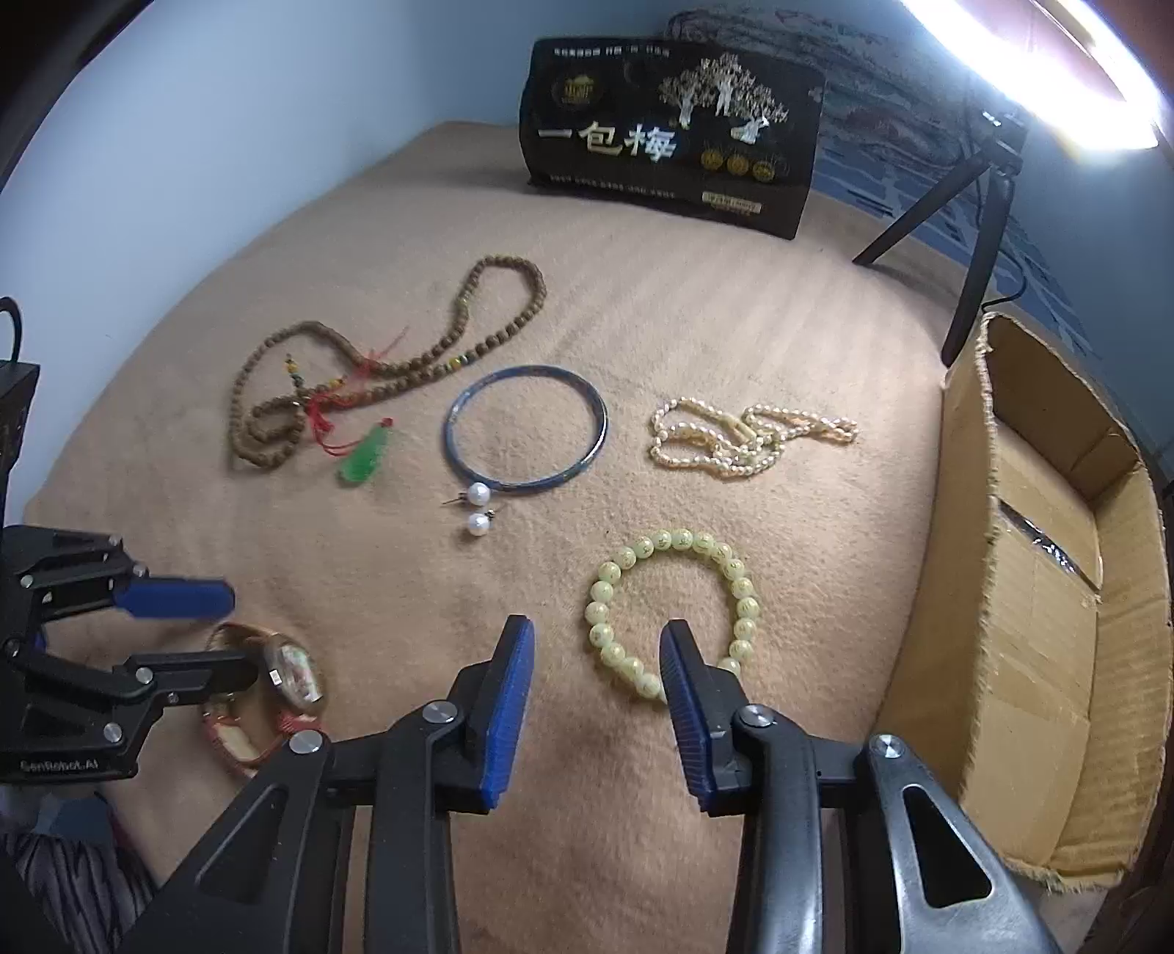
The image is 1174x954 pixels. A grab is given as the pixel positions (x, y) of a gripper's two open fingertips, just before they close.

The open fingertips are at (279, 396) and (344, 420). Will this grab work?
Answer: No

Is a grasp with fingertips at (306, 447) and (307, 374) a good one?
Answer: Yes

